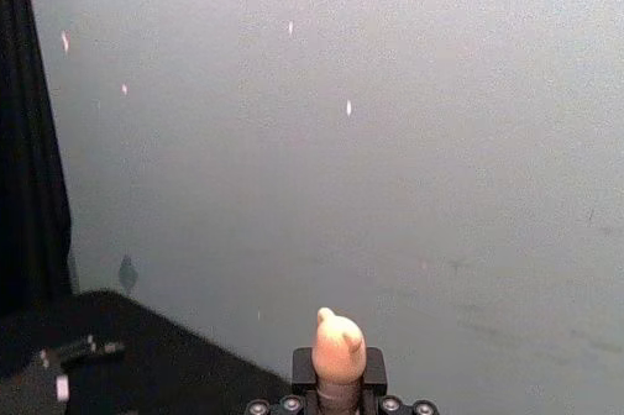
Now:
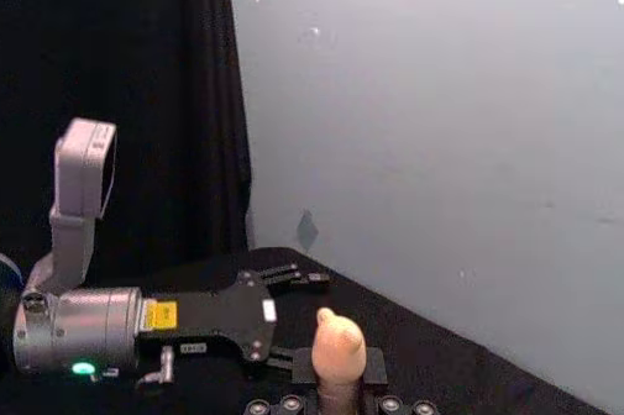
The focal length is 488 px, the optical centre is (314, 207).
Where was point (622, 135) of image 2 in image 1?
[357, 211]
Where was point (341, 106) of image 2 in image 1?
[151, 163]
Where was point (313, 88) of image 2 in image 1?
[125, 142]
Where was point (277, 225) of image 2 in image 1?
[99, 267]
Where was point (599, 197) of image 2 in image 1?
[347, 257]
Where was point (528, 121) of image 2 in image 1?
[296, 194]
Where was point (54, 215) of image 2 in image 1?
out of view
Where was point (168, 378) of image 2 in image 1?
out of view
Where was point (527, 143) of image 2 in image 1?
[297, 211]
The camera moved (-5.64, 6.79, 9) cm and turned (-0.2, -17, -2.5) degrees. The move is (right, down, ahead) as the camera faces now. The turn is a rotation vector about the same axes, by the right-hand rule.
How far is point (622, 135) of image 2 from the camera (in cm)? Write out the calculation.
Same point in image 1: (357, 211)
Lens distortion: small
Corrected for the turn = (357, 211) rotated by (0.2, 17, 2.5) degrees = (511, 215)
Disparity in x = 511 − 622 = -111 px
Pixels from centre = 511 − 314 = 197 px
Depth = (focal length × move right − pixels from centre × move ahead) ÷ disparity = (488 × (-5.64) − 197 × 9) ÷ (-111) = (-2752.32 − 1773) ÷ (-111) = -4525.32 ÷ (-111) = 40.8 cm
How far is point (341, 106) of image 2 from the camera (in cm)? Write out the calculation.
Same point in image 1: (151, 163)
Lens distortion: small
Corrected for the turn = (151, 163) rotated by (0.2, 17, 2.5) degrees = (303, 160)
Disparity in y = 160 − 106 = 54 px
Pixels from centre = 160 − 207 = -47 px
Depth = (focal length × move down − pixels from centre × move ahead) ÷ disparity = (488 × 6.79 − (-47) × 9) ÷ 54 = (3313.52 − (-423)) ÷ 54 = 3736.52 ÷ 54 = 69.2 cm
